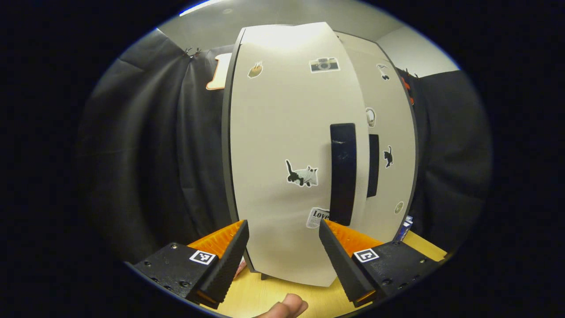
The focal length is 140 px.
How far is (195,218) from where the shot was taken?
0.583 m

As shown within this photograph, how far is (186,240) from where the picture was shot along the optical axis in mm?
463

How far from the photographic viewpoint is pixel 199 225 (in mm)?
593

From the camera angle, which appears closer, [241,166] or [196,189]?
[241,166]

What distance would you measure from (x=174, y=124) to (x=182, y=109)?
0.107m

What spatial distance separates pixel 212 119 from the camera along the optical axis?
0.602m

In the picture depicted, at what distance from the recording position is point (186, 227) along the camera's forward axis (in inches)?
19.90

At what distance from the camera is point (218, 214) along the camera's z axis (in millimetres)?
668

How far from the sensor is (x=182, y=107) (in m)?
0.549

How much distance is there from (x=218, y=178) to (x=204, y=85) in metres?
0.563

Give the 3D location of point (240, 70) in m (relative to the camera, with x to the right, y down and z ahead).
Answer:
(-0.093, -0.236, 0.249)

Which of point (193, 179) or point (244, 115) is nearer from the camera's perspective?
point (244, 115)

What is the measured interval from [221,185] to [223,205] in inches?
5.08

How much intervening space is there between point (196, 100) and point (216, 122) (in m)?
0.199

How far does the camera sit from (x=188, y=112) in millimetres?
575

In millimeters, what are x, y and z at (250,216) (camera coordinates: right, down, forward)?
(-63, 129, 266)

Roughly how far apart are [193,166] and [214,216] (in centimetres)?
33.5

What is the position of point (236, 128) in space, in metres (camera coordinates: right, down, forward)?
(-0.089, -0.072, 0.260)

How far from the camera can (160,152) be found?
0.432 meters

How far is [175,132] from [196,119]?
0.439 feet

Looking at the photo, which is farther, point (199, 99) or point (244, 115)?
point (199, 99)
